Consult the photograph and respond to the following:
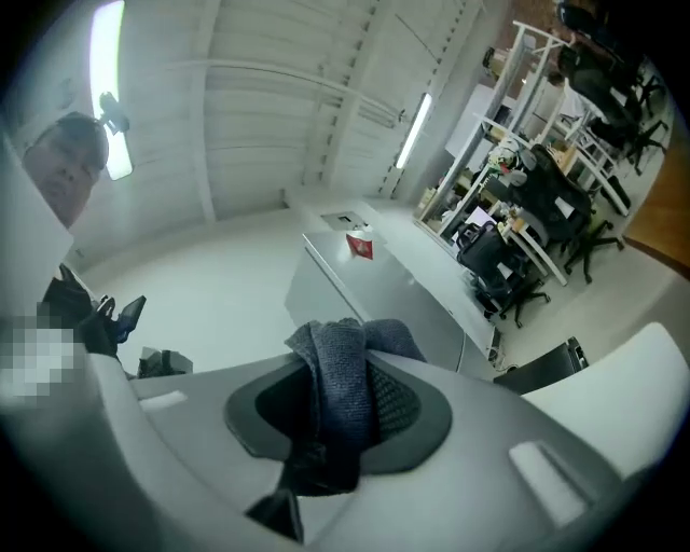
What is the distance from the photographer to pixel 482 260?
1.159m

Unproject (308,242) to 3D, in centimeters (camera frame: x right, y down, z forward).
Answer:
(-13.3, -12.0, 62.3)

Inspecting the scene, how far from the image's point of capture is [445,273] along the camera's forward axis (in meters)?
1.785

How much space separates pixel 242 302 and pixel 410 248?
178.8 cm

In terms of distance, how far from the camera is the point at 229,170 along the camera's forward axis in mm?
1178

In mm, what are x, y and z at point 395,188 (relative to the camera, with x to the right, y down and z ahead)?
(977, -1586, 2776)

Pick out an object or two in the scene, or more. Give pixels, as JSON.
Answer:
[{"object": "cloth", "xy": [343, 371]}]

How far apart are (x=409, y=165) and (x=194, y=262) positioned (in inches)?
132.81

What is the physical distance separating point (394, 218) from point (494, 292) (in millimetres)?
1668

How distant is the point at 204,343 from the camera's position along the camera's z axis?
728 millimetres

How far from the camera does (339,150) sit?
156.4cm

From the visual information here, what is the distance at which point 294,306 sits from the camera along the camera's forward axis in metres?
0.834

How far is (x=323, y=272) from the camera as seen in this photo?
60.7 centimetres

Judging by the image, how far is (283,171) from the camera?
5.059 feet

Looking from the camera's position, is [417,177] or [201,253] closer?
[201,253]

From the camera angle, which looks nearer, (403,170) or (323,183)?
(323,183)

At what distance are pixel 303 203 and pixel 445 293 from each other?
1.724 meters
